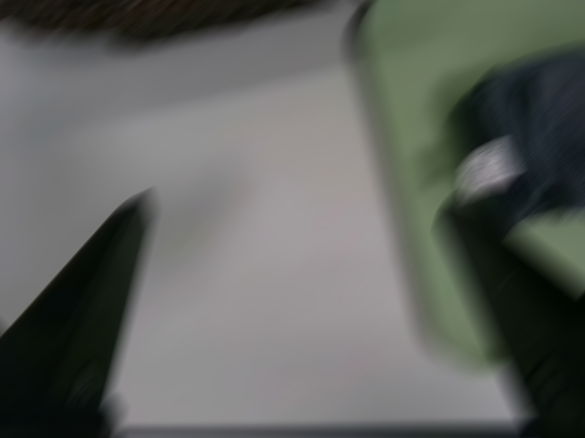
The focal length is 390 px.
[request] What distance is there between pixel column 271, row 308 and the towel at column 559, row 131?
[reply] 0.212 m
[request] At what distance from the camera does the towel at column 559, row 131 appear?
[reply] 0.245 m
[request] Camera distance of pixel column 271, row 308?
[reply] 0.274 m
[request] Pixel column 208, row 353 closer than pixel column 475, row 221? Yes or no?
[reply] no
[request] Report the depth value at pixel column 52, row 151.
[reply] 0.276 m
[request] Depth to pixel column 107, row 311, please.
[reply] 0.084 m
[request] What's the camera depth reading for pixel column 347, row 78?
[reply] 0.286 m
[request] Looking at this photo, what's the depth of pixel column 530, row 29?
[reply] 0.290 m
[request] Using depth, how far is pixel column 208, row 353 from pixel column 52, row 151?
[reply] 0.186 m
